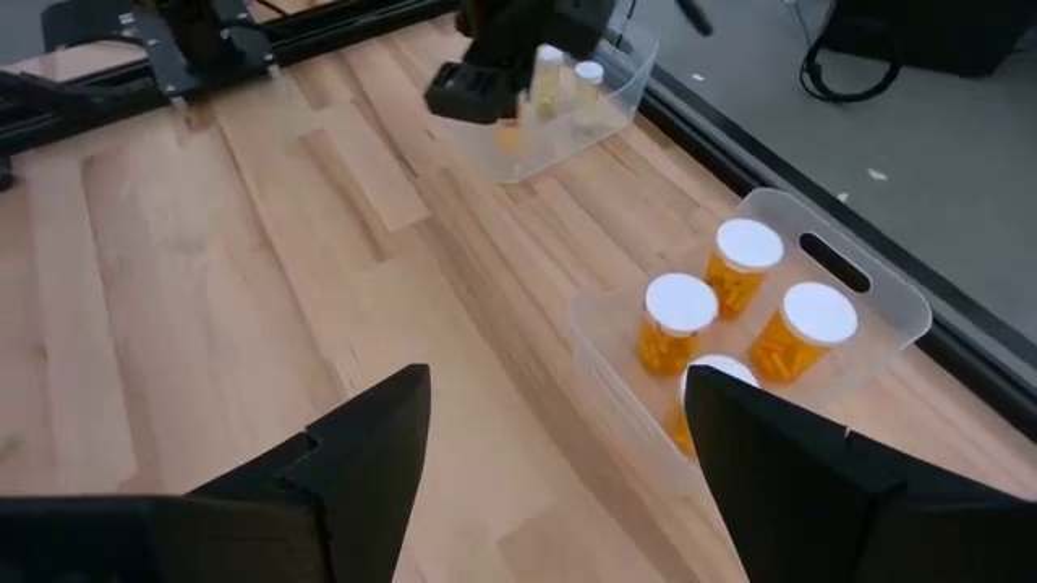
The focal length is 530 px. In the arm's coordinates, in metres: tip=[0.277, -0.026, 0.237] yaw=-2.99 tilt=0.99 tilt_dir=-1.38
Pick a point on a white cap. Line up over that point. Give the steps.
White cap: pixel (678, 293)
Spot straight below the gripper: (554, 575)
Offset right in the image ≈ 0.084 m
Offset up in the image ≈ 0.150 m
Image right, in the arm's axes = (cos(yaw), sin(yaw)) = (cos(-2.99), sin(-2.99)) = (-0.989, -0.151)
Image up, in the arm's axes = (-sin(yaw), cos(yaw)) = (0.151, -0.989)
Move = offset right * image right + offset up * image up = 0.084 * (-0.989, -0.151) + 0.150 * (0.151, -0.989) = (-0.060, -0.161) m
Target = tip + move = (0.277, -0.026) + (-0.060, -0.161) = (0.217, -0.187) m
Distance to move = sqrt((-0.060)^2 + (-0.161)^2) = 0.172 m
Already lined up (within 0.02 m)? 0.172 >= 0.02, so no
